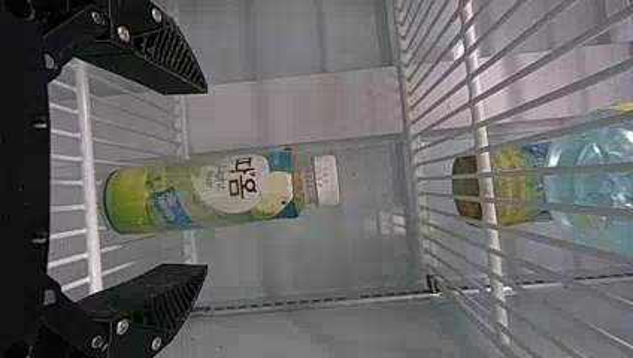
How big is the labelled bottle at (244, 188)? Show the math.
Actual size ~ 17.9 cm
Edge pixels: (102, 204), (338, 179)
Apparent size = sqrt((338 - 102)**2 + (204 - 179)**2) = 237 px
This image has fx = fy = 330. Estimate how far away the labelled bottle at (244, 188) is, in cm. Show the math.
Distance from the camera = focal length * actual size / apparent size = 330 * 17.9 / 237 = 24.9 cm
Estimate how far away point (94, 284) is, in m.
0.223
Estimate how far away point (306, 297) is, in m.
0.386
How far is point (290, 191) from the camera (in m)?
0.239
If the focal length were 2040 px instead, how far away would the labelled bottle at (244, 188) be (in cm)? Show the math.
Distance from the camera = focal length * actual size / apparent size = 2040 * 17.9 / 237 = 154.1 cm
